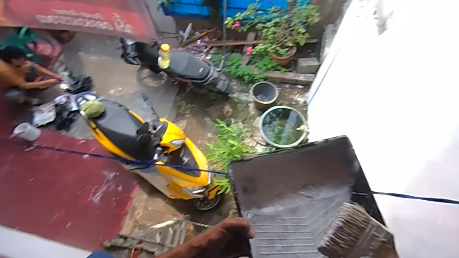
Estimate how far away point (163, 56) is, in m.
1.21
